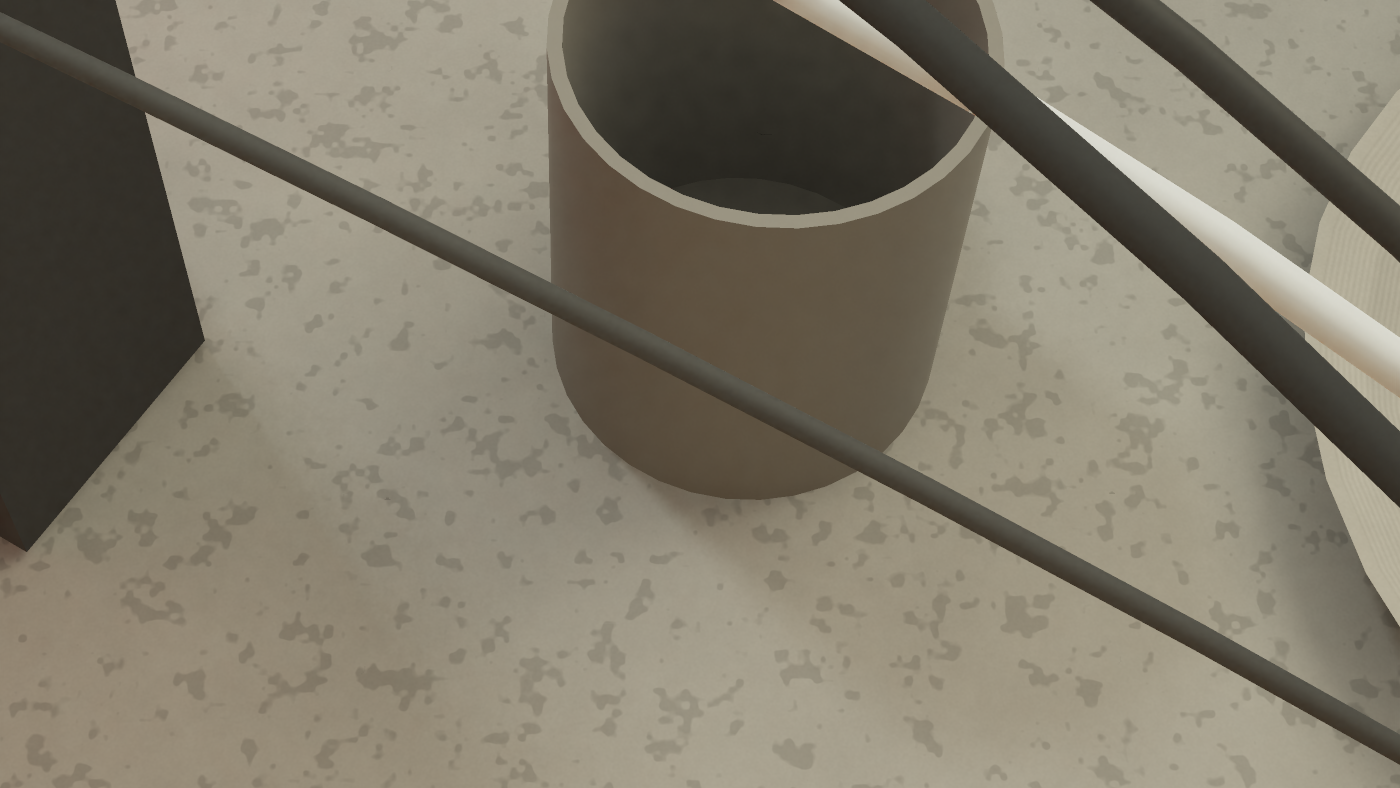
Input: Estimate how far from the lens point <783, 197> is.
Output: 55.5 cm
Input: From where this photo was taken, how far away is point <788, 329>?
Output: 45.5 cm
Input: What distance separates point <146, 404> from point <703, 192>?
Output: 14.0 cm
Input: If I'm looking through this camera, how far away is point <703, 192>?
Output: 55.4 cm
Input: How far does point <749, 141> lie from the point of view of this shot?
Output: 54.4 cm
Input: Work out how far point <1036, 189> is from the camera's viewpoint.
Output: 56.4 cm
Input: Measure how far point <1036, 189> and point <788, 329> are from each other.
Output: 13.2 cm
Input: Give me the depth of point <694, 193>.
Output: 55.4 cm
